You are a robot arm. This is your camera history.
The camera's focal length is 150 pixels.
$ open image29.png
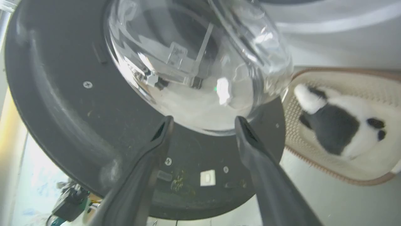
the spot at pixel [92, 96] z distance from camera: 5.4 inches
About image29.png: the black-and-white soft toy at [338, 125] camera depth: 14.3 inches
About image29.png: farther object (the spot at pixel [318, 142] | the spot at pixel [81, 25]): the spot at pixel [318, 142]
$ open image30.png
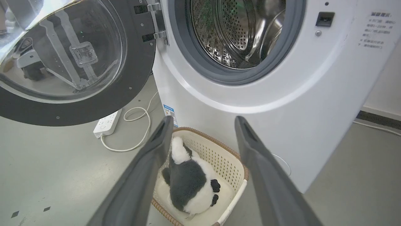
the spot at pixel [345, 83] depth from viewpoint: 9.9 inches
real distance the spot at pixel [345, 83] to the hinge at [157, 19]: 19.0 inches
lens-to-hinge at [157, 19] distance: 18.0 inches
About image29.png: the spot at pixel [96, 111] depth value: 5.4 inches
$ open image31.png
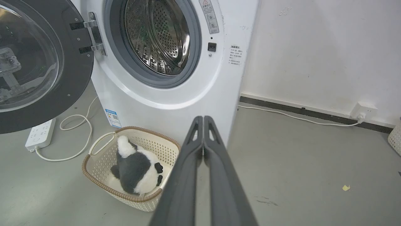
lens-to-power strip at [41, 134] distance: 29.4 inches
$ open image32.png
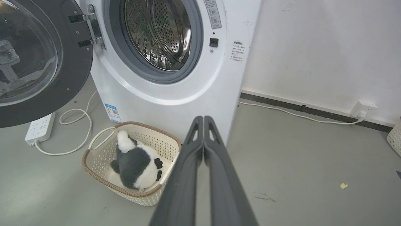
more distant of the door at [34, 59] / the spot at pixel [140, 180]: the spot at pixel [140, 180]
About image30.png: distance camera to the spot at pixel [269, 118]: 15.1 inches
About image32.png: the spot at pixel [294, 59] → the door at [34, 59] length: 41.1 inches
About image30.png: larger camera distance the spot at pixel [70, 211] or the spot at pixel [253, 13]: the spot at pixel [253, 13]
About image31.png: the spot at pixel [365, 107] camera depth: 31.3 inches
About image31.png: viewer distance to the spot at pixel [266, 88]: 38.0 inches
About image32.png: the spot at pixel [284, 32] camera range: 30.3 inches
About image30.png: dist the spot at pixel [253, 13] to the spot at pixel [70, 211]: 39.0 inches
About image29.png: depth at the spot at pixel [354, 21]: 11.5 inches
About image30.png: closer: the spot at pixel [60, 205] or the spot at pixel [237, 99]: the spot at pixel [237, 99]
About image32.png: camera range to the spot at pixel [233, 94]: 18.1 inches
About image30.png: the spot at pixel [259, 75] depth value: 14.3 inches
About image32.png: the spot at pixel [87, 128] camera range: 31.3 inches
